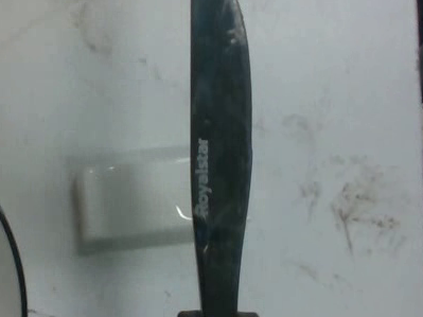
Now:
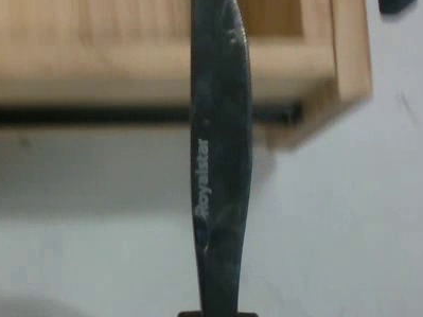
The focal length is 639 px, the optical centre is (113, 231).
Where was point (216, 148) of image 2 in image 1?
moved
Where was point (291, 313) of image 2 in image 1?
[159, 98]
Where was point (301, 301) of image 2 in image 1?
[174, 83]
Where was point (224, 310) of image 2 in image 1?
on the gripper
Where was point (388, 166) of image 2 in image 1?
out of view
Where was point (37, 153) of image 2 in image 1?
out of view
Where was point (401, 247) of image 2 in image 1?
[312, 11]
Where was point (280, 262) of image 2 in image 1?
[147, 30]
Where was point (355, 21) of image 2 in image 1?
out of view
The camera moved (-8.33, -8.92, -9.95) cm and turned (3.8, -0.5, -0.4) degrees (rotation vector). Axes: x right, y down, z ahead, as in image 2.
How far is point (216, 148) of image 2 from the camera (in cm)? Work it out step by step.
Match in image 1: it moved, so can't triangulate
Depth ≈ 17.3 cm
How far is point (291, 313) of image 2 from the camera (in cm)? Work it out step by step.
Match in image 1: (159, 98)
Lens distortion: small
Corrected for the turn = (159, 98) rotated by (-3.8, 0.5, 0.4) degrees = (165, 142)
Parallax in y = 142 − 313 = -171 px
Pixels from centre = 142 − 231 = -89 px
Depth = (focal length × move down − pixels from centre × move ahead) ÷ parallax = (639 × (-8.92) − (-89) × (-9.95)) ÷ (-171) = (-5699.88 − 885.55) ÷ (-171) = -6585.43 ÷ (-171) = 38.5 cm
